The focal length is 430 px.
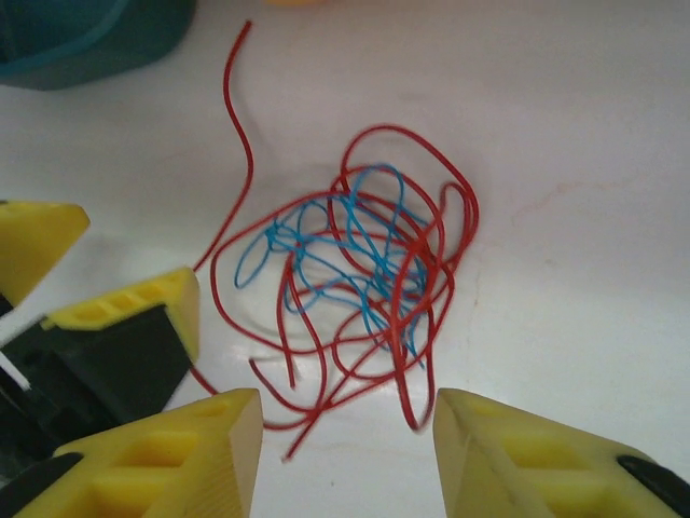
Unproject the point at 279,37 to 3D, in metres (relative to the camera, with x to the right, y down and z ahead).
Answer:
(-0.036, -0.126, 0.240)

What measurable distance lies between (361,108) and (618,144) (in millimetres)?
134

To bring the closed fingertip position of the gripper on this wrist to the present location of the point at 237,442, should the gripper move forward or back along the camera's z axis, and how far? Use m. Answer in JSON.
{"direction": "back", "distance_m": 0.018}

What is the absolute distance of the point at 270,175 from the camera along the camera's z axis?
10.02 inches

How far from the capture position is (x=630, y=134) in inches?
8.33

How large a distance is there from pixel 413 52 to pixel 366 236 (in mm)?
103

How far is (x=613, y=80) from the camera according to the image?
209 millimetres

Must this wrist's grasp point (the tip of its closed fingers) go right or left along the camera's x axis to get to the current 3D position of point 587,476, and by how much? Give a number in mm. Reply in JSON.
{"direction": "right", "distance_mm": 33}

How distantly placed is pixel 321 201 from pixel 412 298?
0.08 meters

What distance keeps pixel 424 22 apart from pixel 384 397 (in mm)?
215

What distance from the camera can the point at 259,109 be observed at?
249 mm

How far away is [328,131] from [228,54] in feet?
0.25

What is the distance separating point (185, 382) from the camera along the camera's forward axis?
29.0 centimetres

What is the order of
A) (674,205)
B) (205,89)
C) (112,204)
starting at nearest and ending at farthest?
(674,205), (205,89), (112,204)

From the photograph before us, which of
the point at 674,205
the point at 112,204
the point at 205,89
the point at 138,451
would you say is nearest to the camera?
the point at 138,451

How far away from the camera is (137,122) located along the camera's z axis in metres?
0.27

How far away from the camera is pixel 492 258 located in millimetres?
236

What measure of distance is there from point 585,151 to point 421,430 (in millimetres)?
183

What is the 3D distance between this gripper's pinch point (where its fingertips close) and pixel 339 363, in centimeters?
16.1

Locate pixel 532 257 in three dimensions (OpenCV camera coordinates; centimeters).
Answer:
(10.4, -0.1, 23.1)

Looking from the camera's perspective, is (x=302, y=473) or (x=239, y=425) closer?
(x=239, y=425)

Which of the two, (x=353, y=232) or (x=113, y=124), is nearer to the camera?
(x=353, y=232)

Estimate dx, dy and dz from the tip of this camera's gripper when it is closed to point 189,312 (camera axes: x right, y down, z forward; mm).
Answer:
(-65, -12, 81)

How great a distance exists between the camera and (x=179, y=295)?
0.17 m

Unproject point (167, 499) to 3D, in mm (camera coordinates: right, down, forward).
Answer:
(-23, 31, 55)

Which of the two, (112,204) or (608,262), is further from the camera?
(112,204)

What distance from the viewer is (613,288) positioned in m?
0.23
